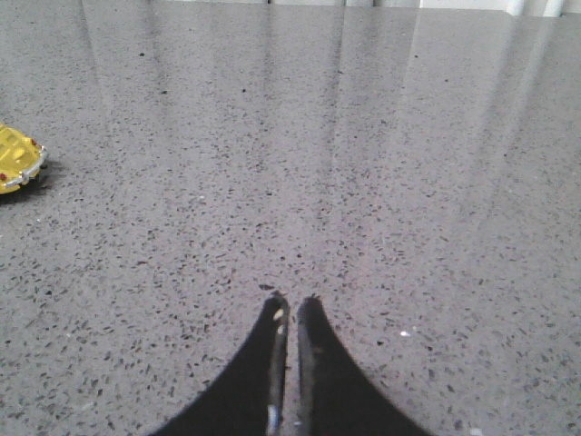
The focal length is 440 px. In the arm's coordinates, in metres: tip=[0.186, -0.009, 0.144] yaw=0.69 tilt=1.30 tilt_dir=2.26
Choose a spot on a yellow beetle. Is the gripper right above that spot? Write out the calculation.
Yellow beetle: at (23, 158)
Where the gripper would land: (299, 415)
Gap right in the image: about -0.136 m
Gap up in the image: about 0.125 m
Image right, in the arm's axes = (cos(yaw), sin(yaw)) = (cos(0.69), sin(0.69)) = (0.771, 0.637)
Image up, in the arm's axes = (-sin(yaw), cos(yaw)) = (-0.637, 0.771)
Move = gap right * image right + gap up * image up = -0.136 * (0.771, 0.637) + 0.125 * (-0.637, 0.771) = (-0.184, 0.010) m
Target = tip + move = (0.186, -0.009) + (-0.184, 0.010) = (0.002, 0.001) m
Length of the move = sqrt((-0.184)^2 + 0.010^2) = 0.184 m
Lined up (within 0.02 m)? 0.184 >= 0.02, so no
